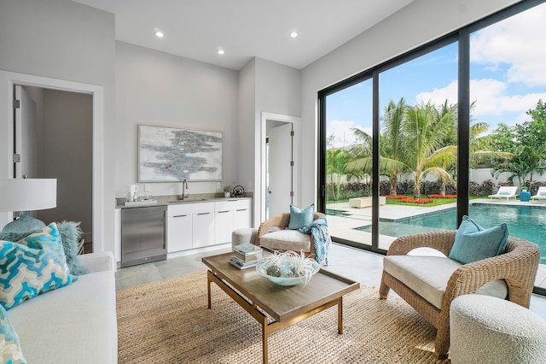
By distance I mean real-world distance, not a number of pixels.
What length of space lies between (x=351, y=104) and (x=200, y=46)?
257 cm

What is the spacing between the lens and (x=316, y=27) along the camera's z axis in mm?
3545

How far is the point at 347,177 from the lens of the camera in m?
4.12

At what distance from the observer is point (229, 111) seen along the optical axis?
4770 mm

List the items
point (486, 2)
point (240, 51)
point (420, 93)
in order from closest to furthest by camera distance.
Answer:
point (486, 2) → point (420, 93) → point (240, 51)

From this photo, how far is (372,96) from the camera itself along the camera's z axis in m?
3.71

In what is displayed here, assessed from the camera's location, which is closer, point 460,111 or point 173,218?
point 460,111

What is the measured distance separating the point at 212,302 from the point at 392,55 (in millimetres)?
3611

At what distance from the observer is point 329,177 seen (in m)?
4.47

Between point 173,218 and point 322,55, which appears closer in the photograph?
point 173,218

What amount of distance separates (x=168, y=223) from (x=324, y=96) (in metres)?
3.37

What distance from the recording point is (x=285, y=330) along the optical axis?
1.87 metres

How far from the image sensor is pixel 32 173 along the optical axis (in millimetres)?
3412

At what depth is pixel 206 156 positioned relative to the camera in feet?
14.7

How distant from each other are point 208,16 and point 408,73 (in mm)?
2709

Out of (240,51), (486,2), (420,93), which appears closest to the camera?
(486,2)

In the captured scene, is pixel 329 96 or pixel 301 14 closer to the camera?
pixel 301 14

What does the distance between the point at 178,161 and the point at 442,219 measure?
3.85 meters

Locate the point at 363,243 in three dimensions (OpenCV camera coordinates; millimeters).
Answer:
(1406, 957, 3904)

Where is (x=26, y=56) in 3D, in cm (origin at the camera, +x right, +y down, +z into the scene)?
(-264, -134, 270)

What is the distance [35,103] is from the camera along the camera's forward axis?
12.0ft

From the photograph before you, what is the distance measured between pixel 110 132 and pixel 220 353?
110 inches

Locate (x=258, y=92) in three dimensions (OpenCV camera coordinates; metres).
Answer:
(-0.26, -1.54, 4.35)
